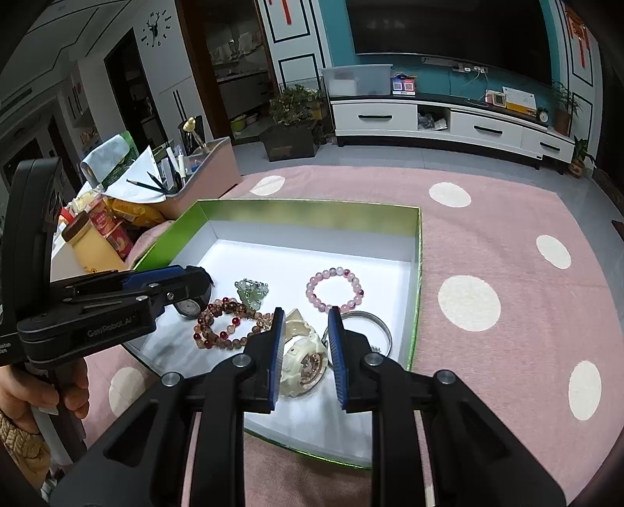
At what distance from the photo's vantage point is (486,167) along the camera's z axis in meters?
1.210

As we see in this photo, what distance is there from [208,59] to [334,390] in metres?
2.941

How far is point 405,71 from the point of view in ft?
4.318

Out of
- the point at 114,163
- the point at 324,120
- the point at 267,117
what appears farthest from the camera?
the point at 267,117

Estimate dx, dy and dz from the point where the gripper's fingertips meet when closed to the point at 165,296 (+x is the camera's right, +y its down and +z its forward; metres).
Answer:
(-0.092, -0.009, 0.002)

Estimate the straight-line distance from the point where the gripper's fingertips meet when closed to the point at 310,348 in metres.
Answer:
0.045

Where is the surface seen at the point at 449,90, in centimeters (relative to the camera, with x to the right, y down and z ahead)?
(107.7, -125.1, 128.3)

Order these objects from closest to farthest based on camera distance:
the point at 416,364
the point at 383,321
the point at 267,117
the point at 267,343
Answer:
the point at 267,343
the point at 416,364
the point at 383,321
the point at 267,117

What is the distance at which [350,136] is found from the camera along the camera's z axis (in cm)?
160.3

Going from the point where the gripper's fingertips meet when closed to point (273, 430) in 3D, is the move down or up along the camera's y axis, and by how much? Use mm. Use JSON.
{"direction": "down", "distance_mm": 102}

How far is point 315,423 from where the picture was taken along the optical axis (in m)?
0.150

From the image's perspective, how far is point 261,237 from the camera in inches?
11.86

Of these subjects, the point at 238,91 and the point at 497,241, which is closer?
the point at 497,241

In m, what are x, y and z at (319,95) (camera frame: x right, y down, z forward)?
(0.086, -1.215, 1.557)

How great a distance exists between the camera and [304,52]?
1412 millimetres

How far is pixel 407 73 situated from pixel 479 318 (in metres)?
1.916

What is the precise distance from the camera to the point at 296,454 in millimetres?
134

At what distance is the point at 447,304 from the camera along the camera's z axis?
203 millimetres

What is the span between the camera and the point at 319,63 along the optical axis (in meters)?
1.459

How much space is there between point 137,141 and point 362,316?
407.6 centimetres

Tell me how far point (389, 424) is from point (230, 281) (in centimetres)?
25.5

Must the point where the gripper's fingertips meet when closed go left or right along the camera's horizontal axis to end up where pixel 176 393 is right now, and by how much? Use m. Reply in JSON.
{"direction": "left", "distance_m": 0.044}

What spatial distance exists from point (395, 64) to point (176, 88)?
222.1 centimetres

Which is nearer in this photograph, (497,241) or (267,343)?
(267,343)

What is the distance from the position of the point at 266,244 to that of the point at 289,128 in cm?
150.9

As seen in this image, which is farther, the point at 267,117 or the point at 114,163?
the point at 267,117

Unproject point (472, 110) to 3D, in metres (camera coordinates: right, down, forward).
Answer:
(1.094, -0.949, 1.104)
